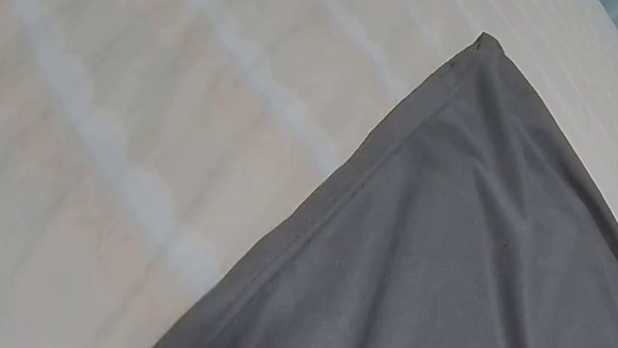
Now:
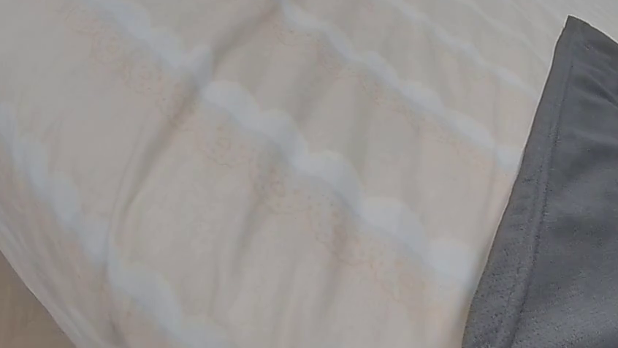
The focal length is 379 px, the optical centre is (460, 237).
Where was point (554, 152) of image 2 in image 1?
[272, 251]
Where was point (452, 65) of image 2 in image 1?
[197, 84]
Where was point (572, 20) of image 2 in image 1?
[487, 39]
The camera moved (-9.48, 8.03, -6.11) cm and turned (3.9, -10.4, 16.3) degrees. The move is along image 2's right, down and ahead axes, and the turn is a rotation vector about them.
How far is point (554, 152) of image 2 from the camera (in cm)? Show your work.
Same point in image 1: (272, 251)
Lens distortion: too large to triangulate
Depth ≈ 20.9 cm
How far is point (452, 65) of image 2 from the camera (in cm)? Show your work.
Same point in image 1: (197, 84)
Lens distortion: too large to triangulate
Depth ≈ 22.1 cm
